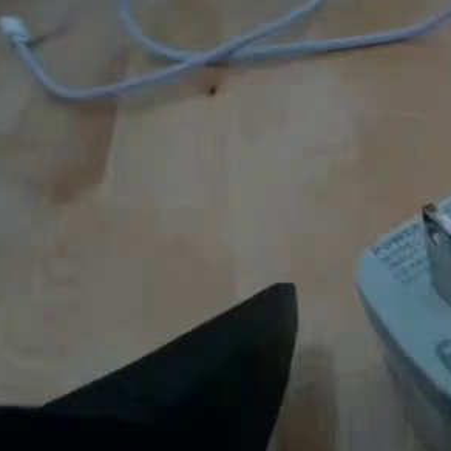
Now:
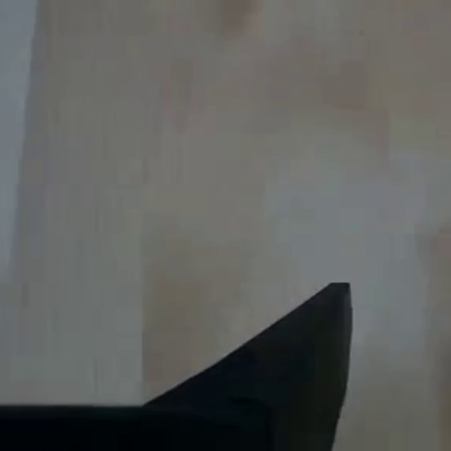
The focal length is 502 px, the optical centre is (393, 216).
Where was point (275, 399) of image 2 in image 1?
on the gripper
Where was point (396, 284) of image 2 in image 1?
hidden
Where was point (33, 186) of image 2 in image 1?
out of view
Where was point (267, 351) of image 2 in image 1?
on the gripper
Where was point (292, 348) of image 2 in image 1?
on the gripper
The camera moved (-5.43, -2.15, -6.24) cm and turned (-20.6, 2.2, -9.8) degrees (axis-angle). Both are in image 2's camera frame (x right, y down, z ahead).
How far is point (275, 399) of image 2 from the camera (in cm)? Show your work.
In image 1: it moves with the camera, so can't triangulate
Estimated depth ≈ 6.0 cm
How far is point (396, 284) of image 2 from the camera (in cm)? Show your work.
In image 1: hidden, so can't triangulate
Estimated depth ≈ 15.5 cm
